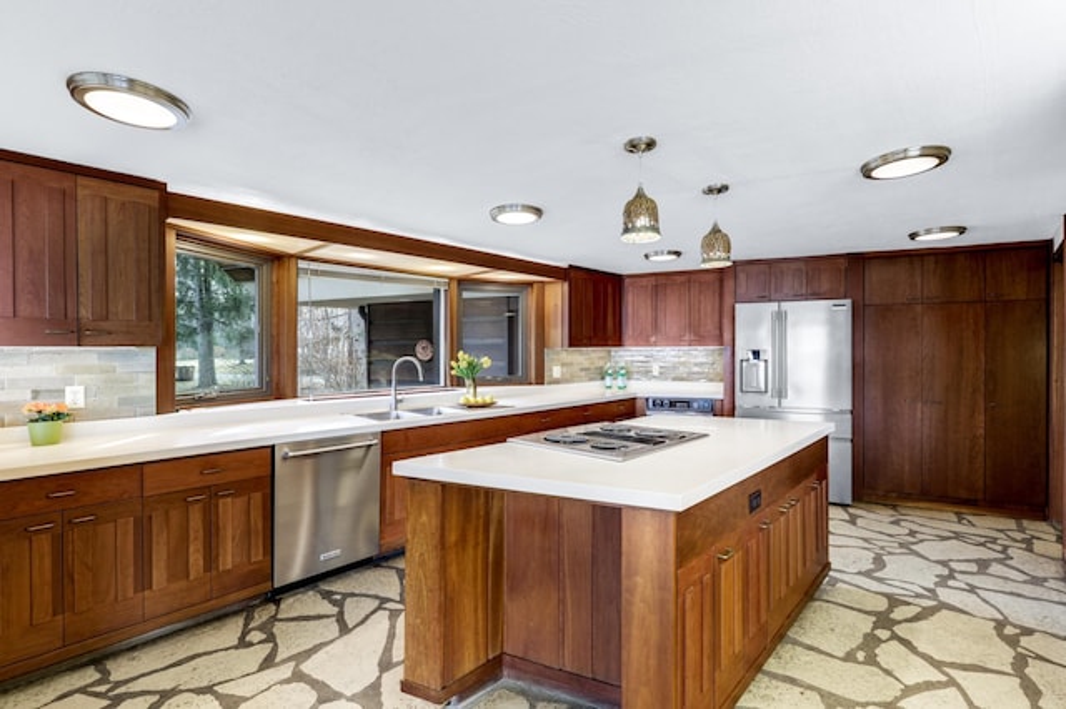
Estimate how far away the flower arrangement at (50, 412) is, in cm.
262.3
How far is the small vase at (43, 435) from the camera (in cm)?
260.0
